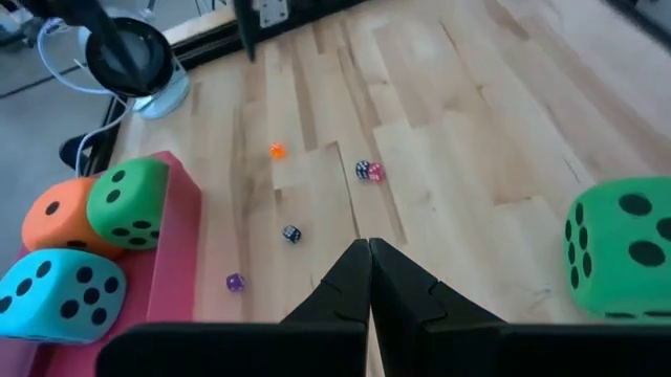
the teal die at (64, 284) alignment move from the tool axis ... 26.9 cm to the left, then 13.4 cm down.
hand lateral shift for the green die at (127, 197) ... 22.8 cm to the left.
the orange die at (57, 226) separation from fingertips ... 39.0 cm.
remaining fingertip advance to the green die at (127, 197) ... 22.6 cm.
gripper advance to level with the teal die at (64, 284) ... 17.0 cm.
